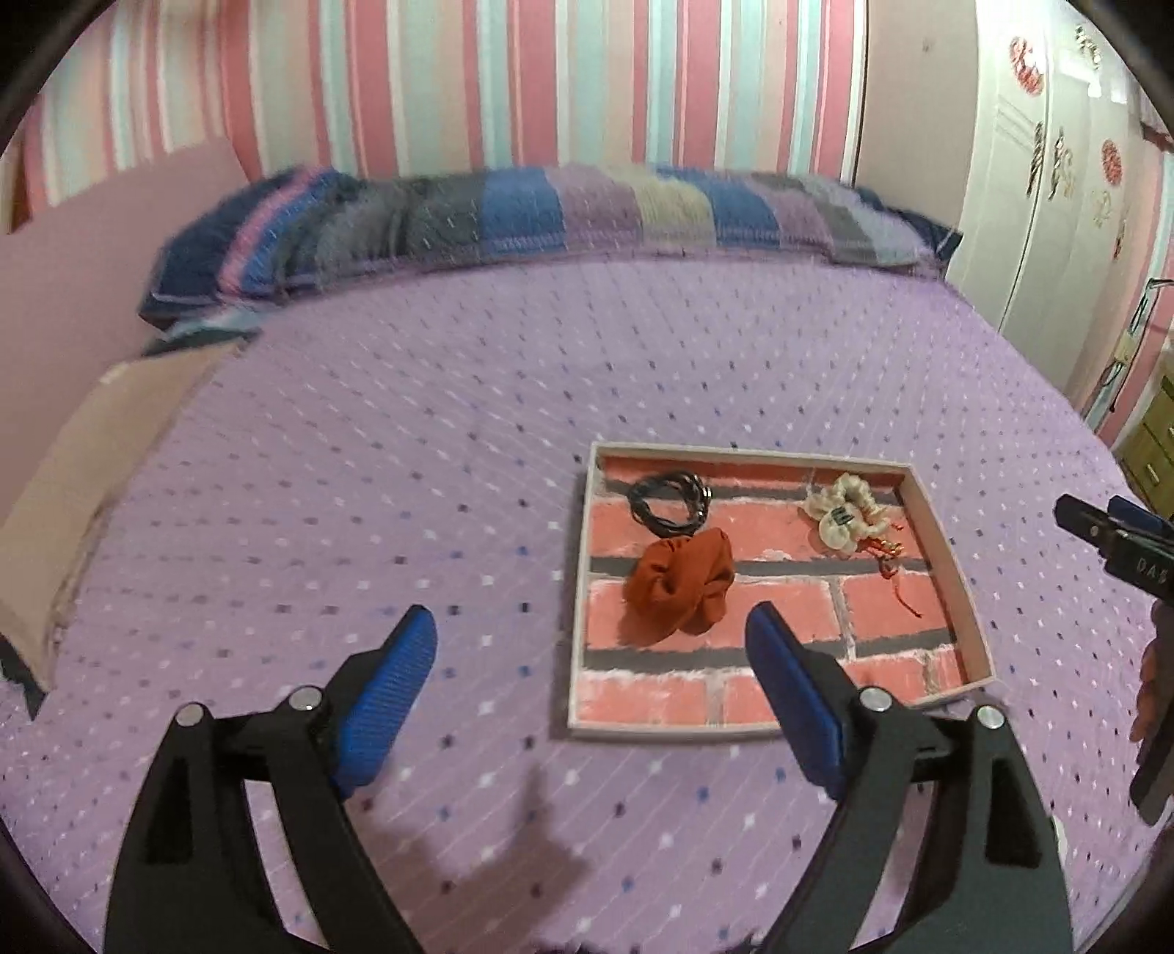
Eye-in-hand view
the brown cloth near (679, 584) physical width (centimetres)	7.6
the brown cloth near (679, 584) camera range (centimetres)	27.3
